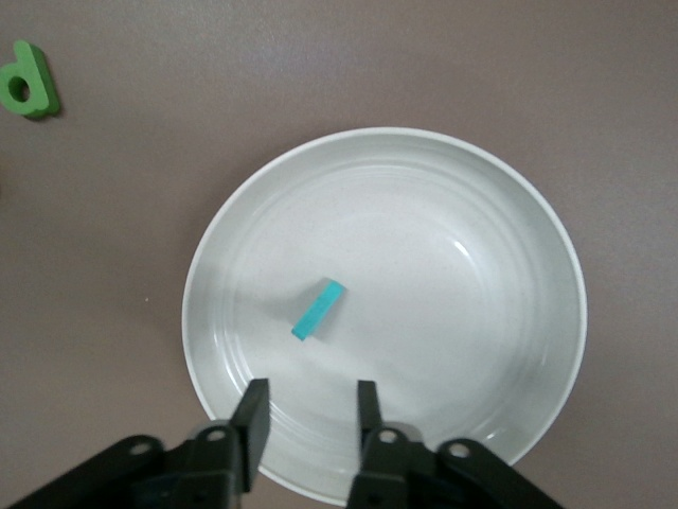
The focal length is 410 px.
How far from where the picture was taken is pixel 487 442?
0.22 meters

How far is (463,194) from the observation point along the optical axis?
202 millimetres

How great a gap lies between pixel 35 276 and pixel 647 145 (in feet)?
1.10

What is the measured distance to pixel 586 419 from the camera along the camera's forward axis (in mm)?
235

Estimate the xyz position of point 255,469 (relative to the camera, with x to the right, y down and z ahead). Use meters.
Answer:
(-0.029, 0.071, 0.136)

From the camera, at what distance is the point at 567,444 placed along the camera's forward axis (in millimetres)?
239

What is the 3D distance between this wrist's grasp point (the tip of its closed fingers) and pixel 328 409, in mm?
75

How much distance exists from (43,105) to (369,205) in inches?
6.70

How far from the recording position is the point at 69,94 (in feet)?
0.68

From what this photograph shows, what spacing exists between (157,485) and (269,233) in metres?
0.13

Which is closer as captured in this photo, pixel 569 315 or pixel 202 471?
pixel 202 471

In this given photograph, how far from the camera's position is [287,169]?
0.19 m

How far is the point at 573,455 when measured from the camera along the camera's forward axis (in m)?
0.24

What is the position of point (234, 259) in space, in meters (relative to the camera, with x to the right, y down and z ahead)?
(-0.055, 0.002, 0.209)

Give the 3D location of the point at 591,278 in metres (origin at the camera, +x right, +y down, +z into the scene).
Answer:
(0.135, 0.012, 0.220)

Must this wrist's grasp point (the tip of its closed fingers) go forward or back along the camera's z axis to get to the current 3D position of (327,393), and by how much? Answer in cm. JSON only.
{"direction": "forward", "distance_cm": 6.8}

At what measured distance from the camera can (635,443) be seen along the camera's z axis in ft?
0.78

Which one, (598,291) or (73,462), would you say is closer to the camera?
(598,291)

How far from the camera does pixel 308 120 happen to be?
208mm

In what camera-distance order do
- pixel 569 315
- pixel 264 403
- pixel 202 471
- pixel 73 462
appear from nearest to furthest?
pixel 202 471 → pixel 264 403 → pixel 569 315 → pixel 73 462

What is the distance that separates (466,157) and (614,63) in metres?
0.09

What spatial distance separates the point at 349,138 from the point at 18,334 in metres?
0.22

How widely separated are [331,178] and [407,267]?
61 mm

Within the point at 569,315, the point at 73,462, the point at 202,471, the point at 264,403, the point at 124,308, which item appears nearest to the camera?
the point at 202,471

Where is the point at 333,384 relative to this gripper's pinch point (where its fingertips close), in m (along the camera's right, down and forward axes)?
(0.006, 0.012, 0.066)

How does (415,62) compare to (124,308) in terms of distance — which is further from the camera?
(124,308)

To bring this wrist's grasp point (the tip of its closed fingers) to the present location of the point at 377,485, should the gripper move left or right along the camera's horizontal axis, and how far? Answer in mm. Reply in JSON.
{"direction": "right", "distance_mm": 19}
